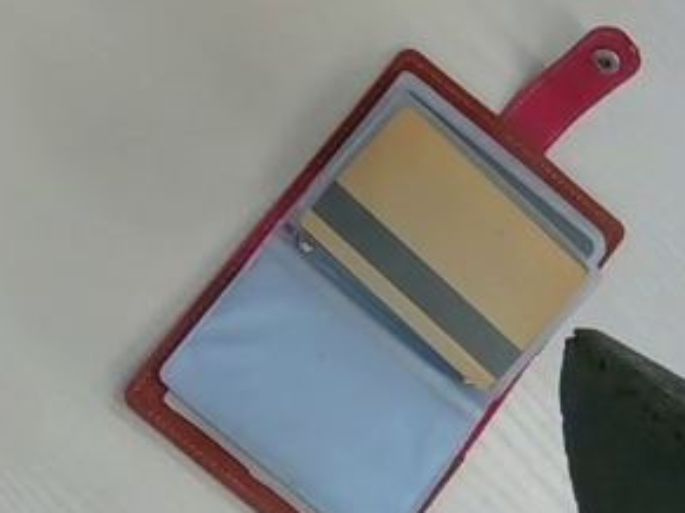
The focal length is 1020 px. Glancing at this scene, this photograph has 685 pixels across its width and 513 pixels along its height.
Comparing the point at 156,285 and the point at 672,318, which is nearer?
the point at 156,285

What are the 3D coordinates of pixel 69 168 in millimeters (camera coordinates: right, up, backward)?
(-92, 30, -335)

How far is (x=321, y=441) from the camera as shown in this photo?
0.33m

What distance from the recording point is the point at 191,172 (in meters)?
0.34

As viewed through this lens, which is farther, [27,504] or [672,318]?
[672,318]

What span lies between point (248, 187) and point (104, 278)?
0.06m

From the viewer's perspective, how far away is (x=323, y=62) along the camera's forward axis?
35.8 cm

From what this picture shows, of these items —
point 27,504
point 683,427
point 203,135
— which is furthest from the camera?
point 203,135

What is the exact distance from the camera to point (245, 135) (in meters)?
0.35

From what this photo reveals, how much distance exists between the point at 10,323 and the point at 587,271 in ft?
0.63

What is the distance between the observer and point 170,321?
1.110 feet

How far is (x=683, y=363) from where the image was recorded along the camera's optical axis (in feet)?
1.24

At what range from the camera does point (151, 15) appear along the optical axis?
13.62 inches

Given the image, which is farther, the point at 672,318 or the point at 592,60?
the point at 672,318

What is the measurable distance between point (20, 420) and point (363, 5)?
185mm

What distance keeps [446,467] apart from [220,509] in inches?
3.01

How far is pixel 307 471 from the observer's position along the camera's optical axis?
1.091 ft

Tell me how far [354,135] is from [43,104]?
105mm

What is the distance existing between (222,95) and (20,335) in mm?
106

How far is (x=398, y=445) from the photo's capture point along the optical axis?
1.116 ft

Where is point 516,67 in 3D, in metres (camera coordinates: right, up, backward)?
(0.063, 0.069, -0.373)

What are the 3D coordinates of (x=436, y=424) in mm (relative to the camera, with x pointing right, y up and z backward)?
(31, -56, -344)

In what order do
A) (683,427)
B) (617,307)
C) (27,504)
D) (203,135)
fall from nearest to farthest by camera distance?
(683,427)
(27,504)
(203,135)
(617,307)
